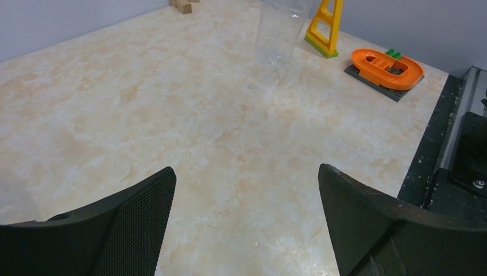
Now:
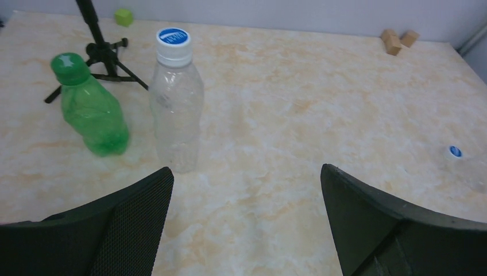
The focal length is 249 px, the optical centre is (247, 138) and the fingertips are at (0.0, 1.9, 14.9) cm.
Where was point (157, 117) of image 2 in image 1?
out of view
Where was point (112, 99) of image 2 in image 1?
out of view
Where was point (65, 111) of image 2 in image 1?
out of view
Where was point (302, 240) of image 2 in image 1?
[200, 197]
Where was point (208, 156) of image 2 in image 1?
[50, 198]
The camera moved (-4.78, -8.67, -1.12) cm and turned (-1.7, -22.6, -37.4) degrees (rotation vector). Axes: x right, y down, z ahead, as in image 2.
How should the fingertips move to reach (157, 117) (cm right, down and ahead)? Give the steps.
Same point in image 1: out of view, so can't triangulate
Depth by eye ≈ 27.6 cm
Right of the camera = (x − centre x) × depth / focal length = (157 − 247) × 27.6 / 249 = -10.0 cm
Down from the camera = (y − centre y) × depth / focal length = (117 − 138) × 27.6 / 249 = -2.3 cm
Offset = (right, down, depth) − fingertips = (-10.0, -2.3, 27.6) − (0.0, 1.9, 14.9) = (-10.0, -4.2, 12.7) cm
Between the fingers? no
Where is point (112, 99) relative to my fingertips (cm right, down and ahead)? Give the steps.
Same point in image 1: out of view, so can't triangulate
Depth by eye ≈ 30.4 cm
Right of the camera ≈ -16.7 cm
Down from the camera ≈ -4.8 cm
Offset = (right, down, depth) − fingertips = (-16.7, -4.8, 30.4) − (0.0, 1.9, 14.9) = (-16.7, -6.7, 15.5) cm
Between the fingers? no
